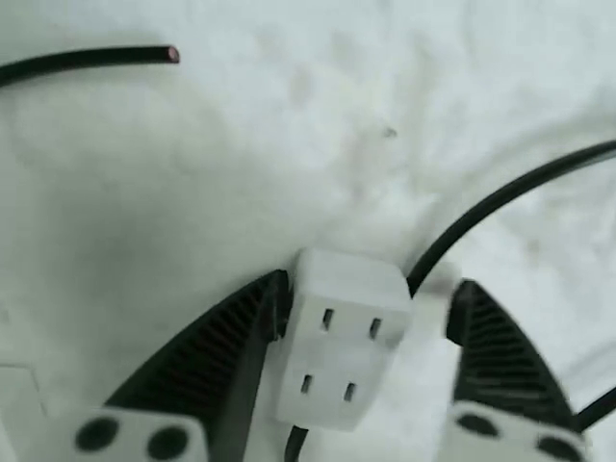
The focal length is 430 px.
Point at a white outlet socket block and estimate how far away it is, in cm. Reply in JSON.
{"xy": [342, 346], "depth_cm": 12.6}
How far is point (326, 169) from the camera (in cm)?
12.1
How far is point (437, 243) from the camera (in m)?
0.127
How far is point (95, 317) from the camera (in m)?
0.140
